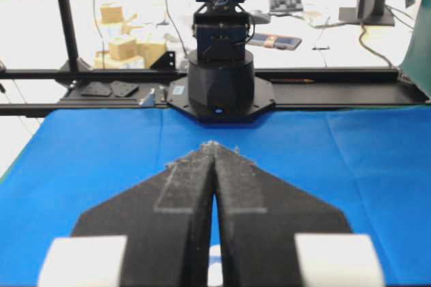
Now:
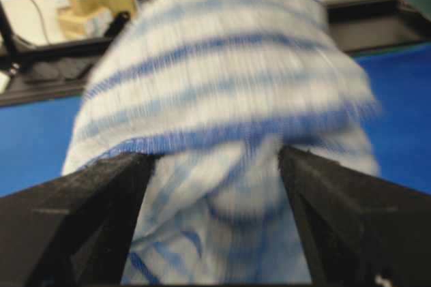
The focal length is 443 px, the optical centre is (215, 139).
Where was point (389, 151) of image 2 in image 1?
[373, 179]
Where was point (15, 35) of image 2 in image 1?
[79, 57]
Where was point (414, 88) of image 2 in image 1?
[401, 138]
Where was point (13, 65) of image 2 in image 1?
[73, 81]
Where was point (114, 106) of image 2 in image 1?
moved
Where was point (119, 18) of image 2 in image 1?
[165, 55]
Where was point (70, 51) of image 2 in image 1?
[121, 76]
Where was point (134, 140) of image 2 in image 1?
moved
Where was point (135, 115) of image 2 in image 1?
moved
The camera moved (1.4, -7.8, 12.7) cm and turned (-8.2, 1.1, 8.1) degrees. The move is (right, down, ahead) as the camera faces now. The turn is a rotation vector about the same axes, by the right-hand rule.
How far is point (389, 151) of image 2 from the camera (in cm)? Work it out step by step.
Same point in image 1: (373, 179)
Lens distortion: small
With the camera's turn undone = (373, 179) rotated by (8.2, -1.1, -8.1) degrees = (363, 94)
Shift in y = 94 - 151 = -57 px
Pixels from centre = 94 - 139 = -45 px
Depth = (focal length * move down - pixels from centre * move ahead) / shift = (443 * (-7.8) - (-45) * 12.7) / (-57) = (-3455.4 - (-571.5)) / (-57) = -2883.9 / (-57) = 50.6 cm
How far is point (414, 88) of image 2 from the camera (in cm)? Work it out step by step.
Same point in image 1: (401, 138)
Lens distortion: small
With the camera's turn undone = (401, 138) rotated by (8.2, -1.1, -8.1) degrees = (387, 49)
Shift in y = 49 - 88 = -39 px
Pixels from centre = 49 - 139 = -90 px
Depth = (focal length * move down - pixels from centre * move ahead) / shift = (443 * (-7.8) - (-90) * 12.7) / (-39) = (-3455.4 - (-1143)) / (-39) = -2312.4 / (-39) = 59.3 cm
